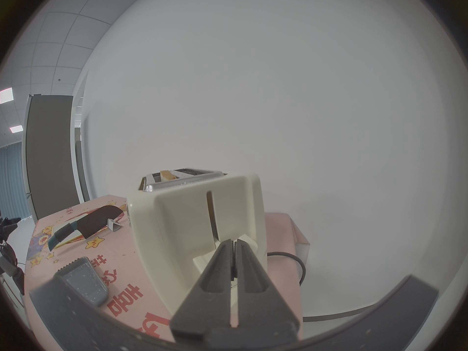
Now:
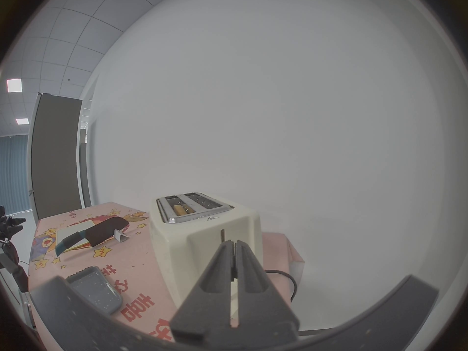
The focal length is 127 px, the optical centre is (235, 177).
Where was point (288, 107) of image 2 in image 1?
[286, 77]
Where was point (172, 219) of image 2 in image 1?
[149, 187]
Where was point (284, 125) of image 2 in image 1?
[283, 96]
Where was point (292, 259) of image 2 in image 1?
[297, 241]
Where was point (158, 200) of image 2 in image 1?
[144, 177]
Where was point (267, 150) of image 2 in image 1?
[265, 123]
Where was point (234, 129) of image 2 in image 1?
[229, 102]
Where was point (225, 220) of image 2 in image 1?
[215, 180]
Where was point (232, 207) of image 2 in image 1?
[225, 174]
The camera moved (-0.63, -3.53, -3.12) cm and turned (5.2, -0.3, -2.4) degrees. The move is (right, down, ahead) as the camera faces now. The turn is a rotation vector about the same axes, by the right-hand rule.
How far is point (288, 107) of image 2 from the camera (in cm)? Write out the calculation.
Same point in image 1: (286, 77)
Lens distortion: too large to triangulate
Depth ~ 34.3 cm
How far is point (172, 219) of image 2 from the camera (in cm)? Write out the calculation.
Same point in image 1: (149, 187)
Lens distortion: too large to triangulate
Depth ~ 13.9 cm
